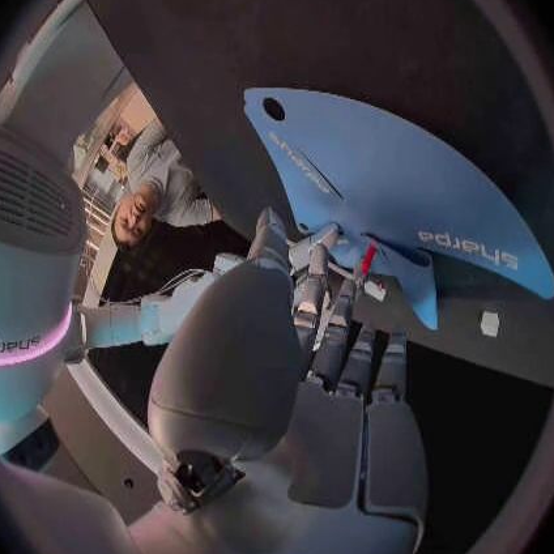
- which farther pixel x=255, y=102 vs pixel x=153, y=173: pixel x=153, y=173
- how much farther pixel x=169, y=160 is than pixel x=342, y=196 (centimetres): 48.5
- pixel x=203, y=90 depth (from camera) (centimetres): 12.1
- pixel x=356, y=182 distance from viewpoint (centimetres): 11.9
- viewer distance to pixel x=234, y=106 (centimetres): 12.4
